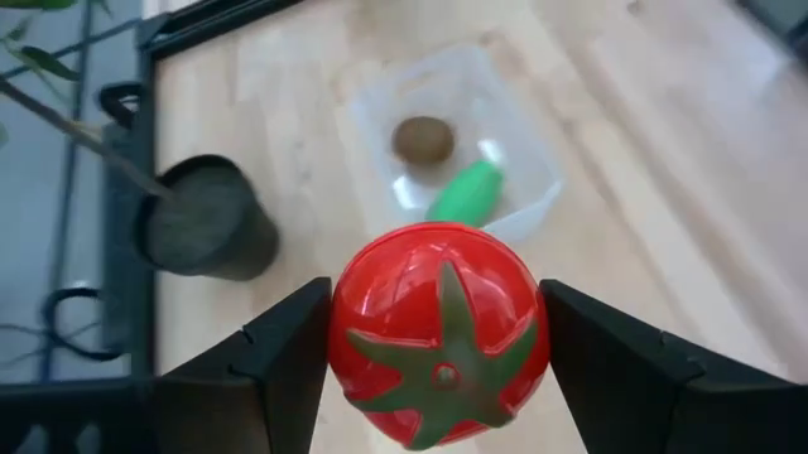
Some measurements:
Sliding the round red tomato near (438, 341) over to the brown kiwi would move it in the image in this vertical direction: up.
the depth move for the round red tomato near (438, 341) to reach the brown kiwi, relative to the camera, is farther
